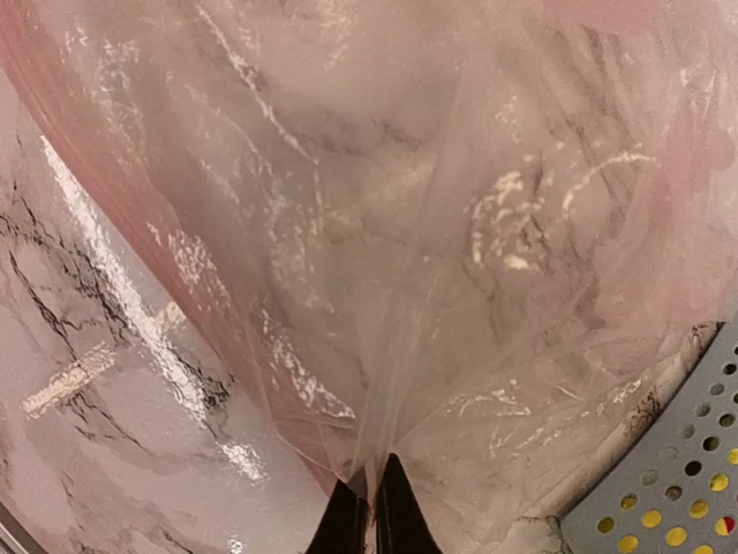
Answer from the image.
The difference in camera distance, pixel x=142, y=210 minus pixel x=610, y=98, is -1 in.
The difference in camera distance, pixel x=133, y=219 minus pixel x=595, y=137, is -1 in.
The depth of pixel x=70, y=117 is 4 in.
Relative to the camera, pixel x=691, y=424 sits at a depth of 5 in.
